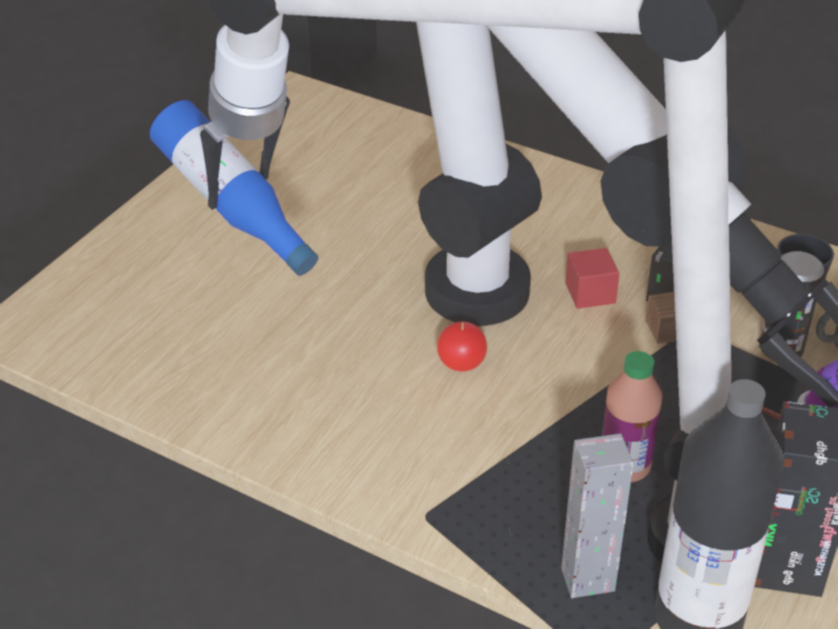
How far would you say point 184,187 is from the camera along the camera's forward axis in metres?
1.911

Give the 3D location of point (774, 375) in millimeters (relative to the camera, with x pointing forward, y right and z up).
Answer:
(1610, 417, -71)

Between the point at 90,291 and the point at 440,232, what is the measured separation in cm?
46.1

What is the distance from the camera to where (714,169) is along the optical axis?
3.684 ft

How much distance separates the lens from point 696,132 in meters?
1.099

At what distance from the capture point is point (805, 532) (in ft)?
4.339

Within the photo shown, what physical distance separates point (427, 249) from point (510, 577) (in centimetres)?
54.3

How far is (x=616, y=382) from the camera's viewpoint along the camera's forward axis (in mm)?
1438

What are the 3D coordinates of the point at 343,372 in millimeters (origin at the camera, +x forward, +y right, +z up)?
(1630, -90, -69)

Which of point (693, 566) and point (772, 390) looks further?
point (772, 390)

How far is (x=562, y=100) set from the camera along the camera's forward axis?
1.393 meters

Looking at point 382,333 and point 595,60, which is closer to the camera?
point 595,60

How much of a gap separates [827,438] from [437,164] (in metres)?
0.830

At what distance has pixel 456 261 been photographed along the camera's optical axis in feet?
5.476

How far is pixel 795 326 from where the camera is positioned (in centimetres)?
159.6

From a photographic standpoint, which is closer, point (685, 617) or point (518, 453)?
point (685, 617)

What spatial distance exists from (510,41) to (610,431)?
42.2 cm
